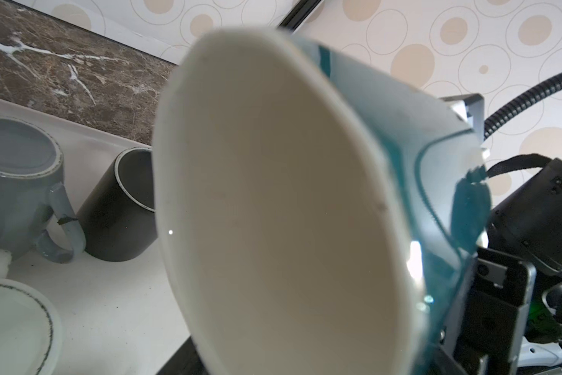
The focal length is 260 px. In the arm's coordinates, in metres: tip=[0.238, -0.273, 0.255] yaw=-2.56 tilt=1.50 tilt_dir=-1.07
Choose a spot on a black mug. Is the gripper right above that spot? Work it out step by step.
Black mug: pixel (116, 214)
Where the gripper would land: below the image
Gap right in the image ≈ -0.077 m
Gap up in the image ≈ 0.143 m
Image right, in the arm's axes = (cos(yaw), sin(yaw)) = (cos(-2.56), sin(-2.56)) = (-0.836, -0.549)
Image up, in the arm's axes = (-sin(yaw), cos(yaw)) = (0.549, -0.836)
Move = gap right · image right + gap up · image up = -0.077 · (-0.836, -0.549) + 0.143 · (0.549, -0.836) = (0.143, -0.077) m
Target = tip + move = (0.238, -0.273) + (0.143, -0.077) = (0.381, -0.350) m
Length of the move = √(0.143² + (-0.077)²) = 0.162 m
Lined up (within 0.02 m)? 0.162 ≥ 0.02, so no
